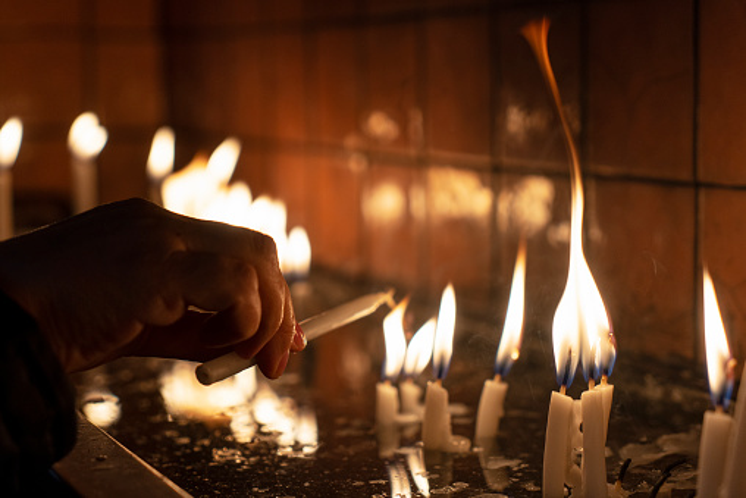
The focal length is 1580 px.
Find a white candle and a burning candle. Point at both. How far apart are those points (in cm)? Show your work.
White candle: at (307, 328), depth ≈ 70.5 cm
Burning candle: at (504, 356), depth ≈ 71.3 cm
Gap across the image ≈ 9.0 cm
Depth gap = 71.3 - 70.5 = 0.8 cm
Straight-line distance = √(gap across the image² + depth gap²) = √(9.0² + 0.8²) = 9.0 cm
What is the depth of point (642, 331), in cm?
82.9
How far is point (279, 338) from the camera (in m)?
0.68
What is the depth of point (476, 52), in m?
0.96
